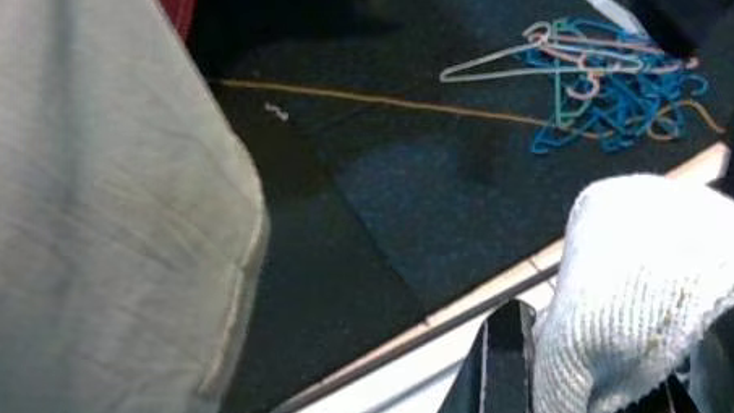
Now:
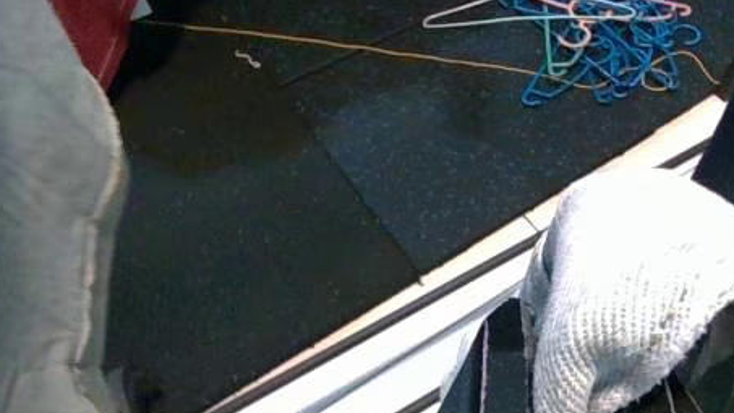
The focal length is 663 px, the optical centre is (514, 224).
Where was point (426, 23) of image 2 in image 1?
[443, 77]
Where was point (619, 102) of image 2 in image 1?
[625, 151]
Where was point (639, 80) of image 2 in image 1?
[645, 129]
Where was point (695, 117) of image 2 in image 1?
[700, 165]
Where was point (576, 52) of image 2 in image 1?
[584, 103]
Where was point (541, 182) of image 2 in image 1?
[546, 226]
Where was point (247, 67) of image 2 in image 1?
[275, 118]
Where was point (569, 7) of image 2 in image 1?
[579, 60]
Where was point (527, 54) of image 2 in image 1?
[537, 105]
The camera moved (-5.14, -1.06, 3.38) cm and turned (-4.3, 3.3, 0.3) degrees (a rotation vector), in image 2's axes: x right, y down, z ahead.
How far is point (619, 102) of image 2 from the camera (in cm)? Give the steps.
In image 1: (625, 151)
Lens distortion: small
Corrected for the turn = (625, 151) rotated by (4.3, -3.3, -0.3) degrees = (587, 100)
Disparity in x = 587 - 619 = -32 px
Pixels from centre = 587 - 514 = 73 px
Depth = (focal length * move right - pixels from centre * move ahead) / disparity = (663 * (-5.14) - 73 * 3.38) / (-32) = (-3407.82 - 246.74) / (-32) = -3654.56 / (-32) = 114.2 cm
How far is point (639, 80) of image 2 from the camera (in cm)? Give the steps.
In image 1: (645, 129)
Lens distortion: small
Corrected for the turn = (645, 129) rotated by (4.3, -3.3, -0.3) degrees = (607, 78)
Disparity in x = 607 - 639 = -32 px
Pixels from centre = 607 - 514 = 93 px
Depth = (focal length * move right - pixels from centre * move ahead) / disparity = (663 * (-5.14) - 93 * 3.38) / (-32) = (-3407.82 - 314.34) / (-32) = -3722.16 / (-32) = 116.3 cm
